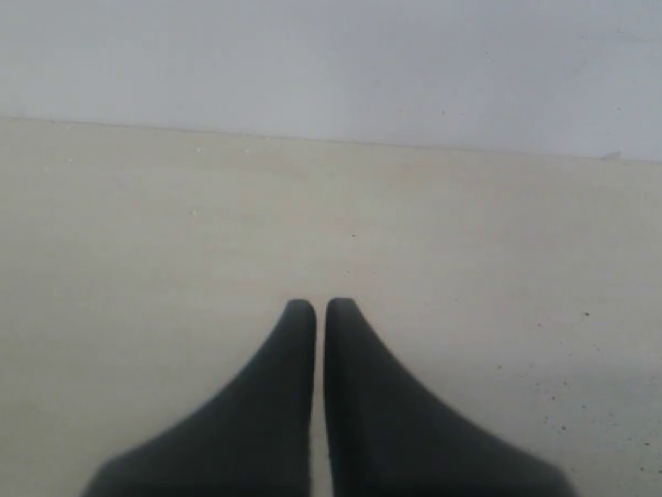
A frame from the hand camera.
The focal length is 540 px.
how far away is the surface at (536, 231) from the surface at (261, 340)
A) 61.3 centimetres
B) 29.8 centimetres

B

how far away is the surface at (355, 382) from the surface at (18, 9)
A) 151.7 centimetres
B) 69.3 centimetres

B

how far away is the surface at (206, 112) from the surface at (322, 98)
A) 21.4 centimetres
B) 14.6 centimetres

B

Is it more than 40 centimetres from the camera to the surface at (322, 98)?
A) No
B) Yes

B

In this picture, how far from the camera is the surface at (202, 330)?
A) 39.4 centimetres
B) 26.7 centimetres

A

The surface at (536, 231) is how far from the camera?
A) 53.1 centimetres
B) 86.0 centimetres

A

